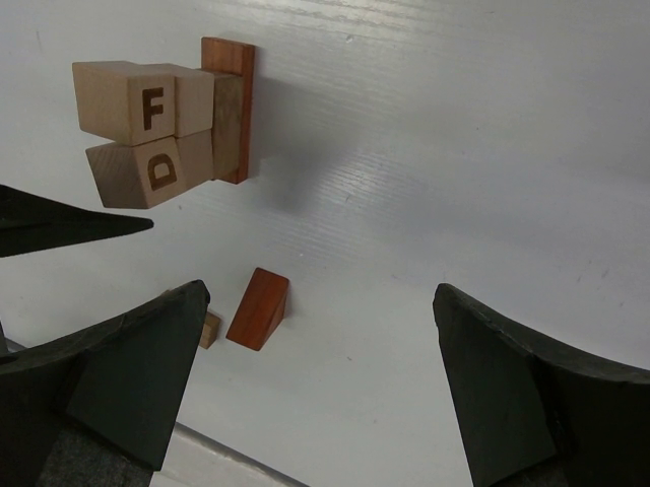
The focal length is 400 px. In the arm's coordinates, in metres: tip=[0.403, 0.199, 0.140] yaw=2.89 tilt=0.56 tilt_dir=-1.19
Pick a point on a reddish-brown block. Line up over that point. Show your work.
Reddish-brown block: pixel (260, 314)
Going straight down, the gripper lands at: (394, 193)
Error right in the image ≈ -0.093 m
Error up in the image ≈ -0.100 m
Image right, in the arm's axes = (cos(yaw), sin(yaw)) = (cos(2.89), sin(2.89)) = (-0.969, 0.249)
Image up, in the arm's axes = (-sin(yaw), cos(yaw)) = (-0.249, -0.969)
Move = error right × image right + error up × image up = -0.093 × (-0.969, 0.249) + (-0.100) × (-0.249, -0.969) = (0.115, 0.074) m
New position = tip + move = (0.403, 0.199) + (0.115, 0.074) = (0.518, 0.273) m
Length of the move = √(0.115² + 0.074²) = 0.137 m
Already lined up (within 0.02 m)? 0.137 ≥ 0.02, so no
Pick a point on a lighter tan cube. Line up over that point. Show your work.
Lighter tan cube: pixel (195, 83)
Going straight down, the gripper lands at: (394, 193)
Error right in the image ≈ -0.093 m
Error up in the image ≈ 0.068 m
Image right, in the arm's axes = (cos(yaw), sin(yaw)) = (cos(2.89), sin(2.89)) = (-0.969, 0.249)
Image up, in the arm's axes = (-sin(yaw), cos(yaw)) = (-0.249, -0.969)
Move = error right × image right + error up × image up = -0.093 × (-0.969, 0.249) + 0.068 × (-0.249, -0.969) = (0.073, -0.089) m
New position = tip + move = (0.403, 0.199) + (0.073, -0.089) = (0.476, 0.110) m
Length of the move = √(0.073² + (-0.089)²) = 0.115 m
Already lined up (within 0.02 m)? 0.115 ≥ 0.02, so no
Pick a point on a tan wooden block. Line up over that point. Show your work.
Tan wooden block: pixel (125, 98)
Going straight down, the gripper lands at: (394, 193)
Error right in the image ≈ -0.096 m
Error up in the image ≈ 0.064 m
Image right, in the arm's axes = (cos(yaw), sin(yaw)) = (cos(2.89), sin(2.89)) = (-0.969, 0.249)
Image up, in the arm's axes = (-sin(yaw), cos(yaw)) = (-0.249, -0.969)
Move = error right × image right + error up × image up = -0.096 × (-0.969, 0.249) + 0.064 × (-0.249, -0.969) = (0.077, -0.086) m
New position = tip + move = (0.403, 0.199) + (0.077, -0.086) = (0.480, 0.113) m
Length of the move = √(0.077² + (-0.086)²) = 0.115 m
Already lined up (within 0.02 m)? 0.115 ≥ 0.02, so no
